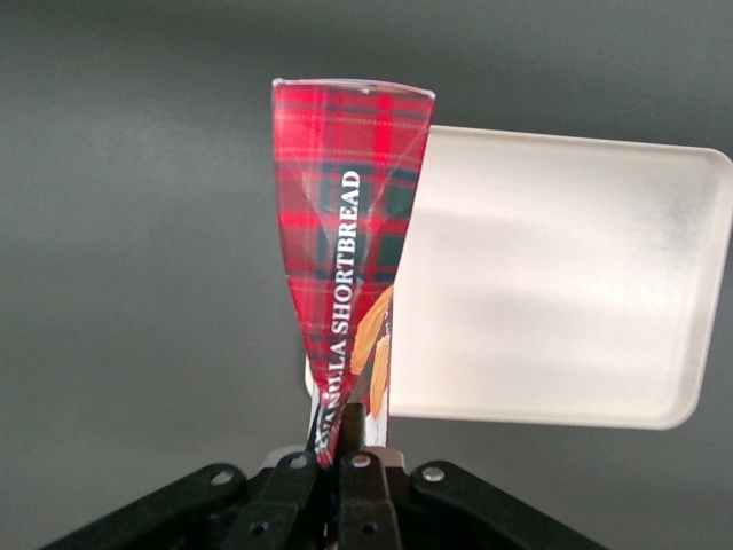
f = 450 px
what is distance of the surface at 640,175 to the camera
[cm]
Maybe 40.0 cm.
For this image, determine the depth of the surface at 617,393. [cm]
Close to 43.2 cm.
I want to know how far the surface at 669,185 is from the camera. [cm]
The camera is 40.2 cm from the surface at 669,185.
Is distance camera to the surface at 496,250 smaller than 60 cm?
Yep
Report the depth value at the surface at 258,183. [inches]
The depth is 15.6 in.
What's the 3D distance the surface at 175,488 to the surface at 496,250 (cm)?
35.3 cm or so.
